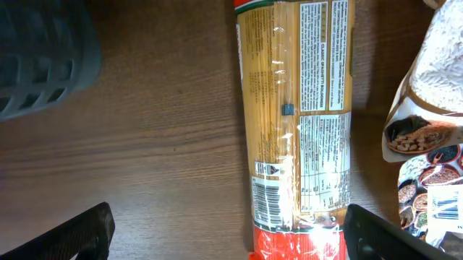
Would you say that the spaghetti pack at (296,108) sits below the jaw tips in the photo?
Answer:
no
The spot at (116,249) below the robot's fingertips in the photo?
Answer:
yes
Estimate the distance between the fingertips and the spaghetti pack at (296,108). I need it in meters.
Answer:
0.107
